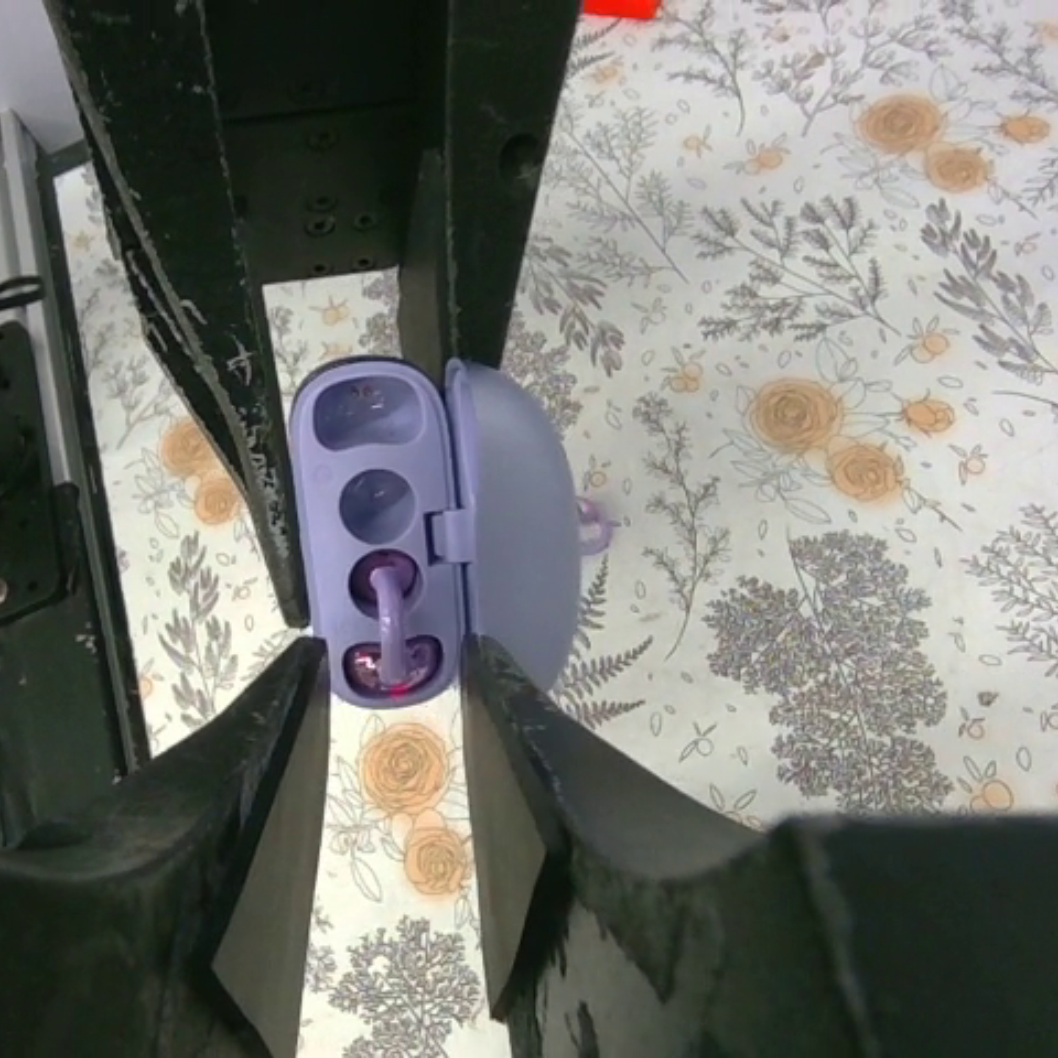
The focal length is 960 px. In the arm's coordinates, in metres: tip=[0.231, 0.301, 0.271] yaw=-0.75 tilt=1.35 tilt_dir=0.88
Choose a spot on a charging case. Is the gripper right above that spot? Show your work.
Charging case: at (433, 472)
Spot straight below the gripper: (433, 705)
Gap right in the picture ≈ 0.007 m
Gap up in the picture ≈ 0.032 m
Picture right, in the arm's axes = (cos(yaw), sin(yaw)) = (cos(-0.75), sin(-0.75)) = (0.732, -0.682)
Picture up, in the arm's axes = (-sin(yaw), cos(yaw)) = (0.682, 0.732)
Move = gap right × picture right + gap up × picture up = 0.007 × (0.732, -0.682) + 0.032 × (0.682, 0.732) = (0.027, 0.019) m
Goal = tip + move = (0.231, 0.301) + (0.027, 0.019) = (0.258, 0.320) m
Length of the move = √(0.027² + 0.019²) = 0.033 m
Lined up (within 0.02 m)? 0.033 ≥ 0.02, so no
